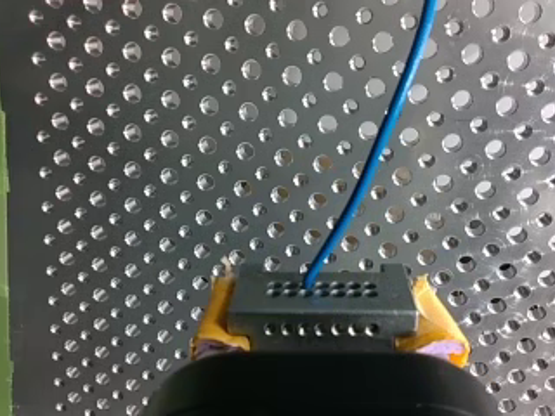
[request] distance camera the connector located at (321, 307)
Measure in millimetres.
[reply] 118
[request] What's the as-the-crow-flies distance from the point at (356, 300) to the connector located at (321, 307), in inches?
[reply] 0.3
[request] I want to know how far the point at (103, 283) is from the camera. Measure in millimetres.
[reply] 312
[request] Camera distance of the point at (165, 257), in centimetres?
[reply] 29.7
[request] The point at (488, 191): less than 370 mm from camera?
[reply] yes
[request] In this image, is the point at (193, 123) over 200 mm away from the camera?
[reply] yes
